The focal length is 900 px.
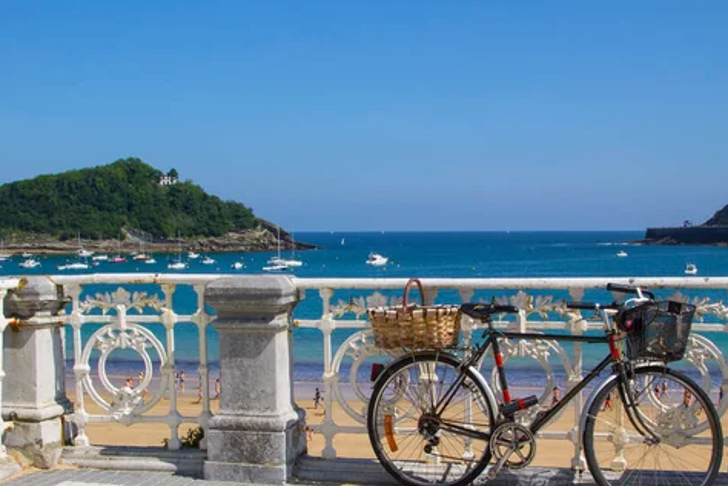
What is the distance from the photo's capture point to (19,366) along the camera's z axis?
6338mm

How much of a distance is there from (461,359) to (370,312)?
72 centimetres

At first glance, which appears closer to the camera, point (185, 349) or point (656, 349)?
point (656, 349)

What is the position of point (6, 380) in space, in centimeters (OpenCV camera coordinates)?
(-258, 99, 640)

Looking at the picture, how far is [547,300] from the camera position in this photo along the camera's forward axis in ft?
17.9

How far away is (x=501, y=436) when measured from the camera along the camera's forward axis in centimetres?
523

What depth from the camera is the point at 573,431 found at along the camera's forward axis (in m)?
5.52

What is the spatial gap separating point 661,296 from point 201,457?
128 inches

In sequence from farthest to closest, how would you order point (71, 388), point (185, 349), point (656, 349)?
point (185, 349) > point (71, 388) > point (656, 349)

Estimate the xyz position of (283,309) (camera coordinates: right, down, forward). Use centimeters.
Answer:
(-53, 44, 587)

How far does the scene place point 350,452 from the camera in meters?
14.5

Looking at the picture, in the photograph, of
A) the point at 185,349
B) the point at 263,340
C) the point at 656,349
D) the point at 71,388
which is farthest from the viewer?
the point at 185,349

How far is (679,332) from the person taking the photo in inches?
191

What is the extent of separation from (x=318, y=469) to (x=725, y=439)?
2.51m

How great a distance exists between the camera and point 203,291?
6113 millimetres

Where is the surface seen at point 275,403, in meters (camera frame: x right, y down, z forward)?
(-0.58, 1.05, 5.83)

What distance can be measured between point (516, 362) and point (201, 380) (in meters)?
21.4

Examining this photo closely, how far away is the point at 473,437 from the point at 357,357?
3.17 feet

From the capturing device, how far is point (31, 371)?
6.32 m

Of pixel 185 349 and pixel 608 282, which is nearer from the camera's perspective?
pixel 608 282

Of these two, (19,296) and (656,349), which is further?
(19,296)

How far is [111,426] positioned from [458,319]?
48.0 ft

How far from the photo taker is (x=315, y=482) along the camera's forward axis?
231 inches
